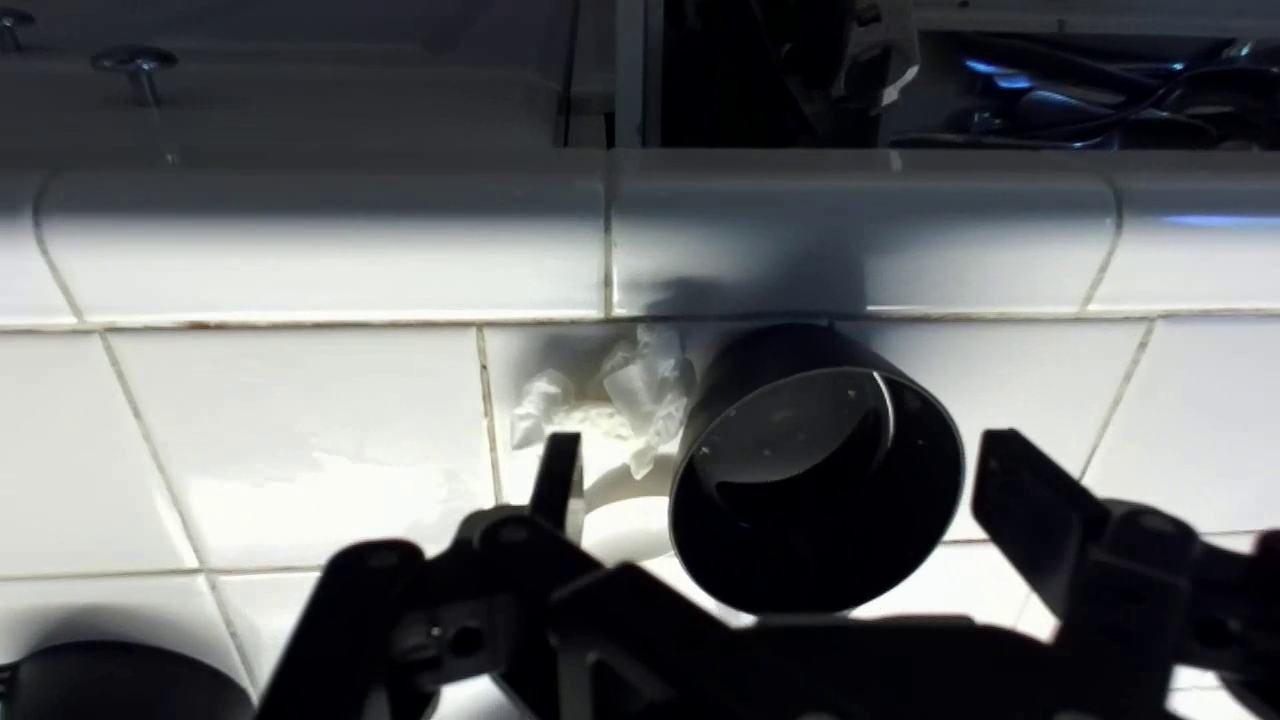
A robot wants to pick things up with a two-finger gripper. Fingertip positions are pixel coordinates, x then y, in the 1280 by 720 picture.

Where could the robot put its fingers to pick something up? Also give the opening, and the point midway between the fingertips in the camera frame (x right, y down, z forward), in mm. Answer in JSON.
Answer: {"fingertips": [[581, 464], [760, 465]], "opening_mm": 59, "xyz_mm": [9, 33, 241]}

